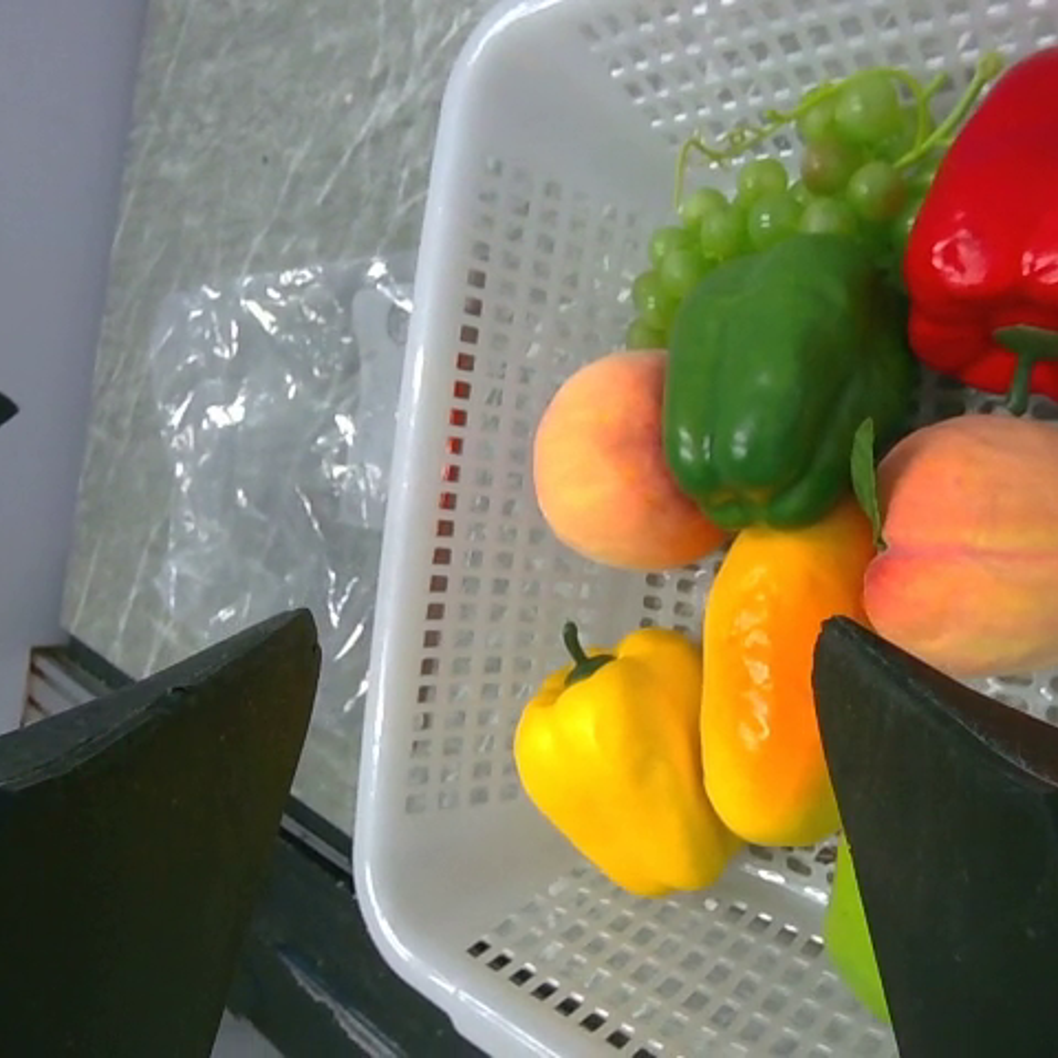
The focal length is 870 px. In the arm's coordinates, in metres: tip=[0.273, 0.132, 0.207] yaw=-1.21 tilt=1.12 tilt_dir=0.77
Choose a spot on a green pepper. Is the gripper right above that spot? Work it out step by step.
Green pepper: pixel (790, 351)
Spot straight below the gripper: (934, 623)
Error right in the image ≈ -0.009 m
Error up in the image ≈ 0.076 m
Image right, in the arm's axes = (cos(yaw), sin(yaw)) = (cos(-1.21), sin(-1.21)) = (0.353, -0.936)
Image up, in the arm's axes = (-sin(yaw), cos(yaw)) = (0.936, 0.353)
Move = error right × image right + error up × image up = -0.009 × (0.353, -0.936) + 0.076 × (0.936, 0.353) = (0.068, 0.035) m
Target = tip + move = (0.273, 0.132) + (0.068, 0.035) = (0.341, 0.167) m
Length of the move = √(0.068² + 0.035²) = 0.076 m
Lined up (within 0.02 m)? 0.076 ≥ 0.02, so no
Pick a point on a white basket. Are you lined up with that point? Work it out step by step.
White basket: pixel (576, 98)
Spot straight below the gripper: (934, 623)
Error right in the image ≈ -0.096 m
Error up in the image ≈ 0.191 m
Image right, in the arm's axes = (cos(yaw), sin(yaw)) = (cos(-1.21), sin(-1.21)) = (0.353, -0.936)
Image up, in the arm's axes = (-sin(yaw), cos(yaw)) = (0.936, 0.353)
Move = error right × image right + error up × image up = -0.096 × (0.353, -0.936) + 0.191 × (0.936, 0.353) = (0.145, 0.157) m
Target = tip + move = (0.273, 0.132) + (0.145, 0.157) = (0.418, 0.289) m
Length of the move = √(0.145² + 0.157²) = 0.214 m
Lined up (within 0.02 m)? 0.214 ≥ 0.02, so no
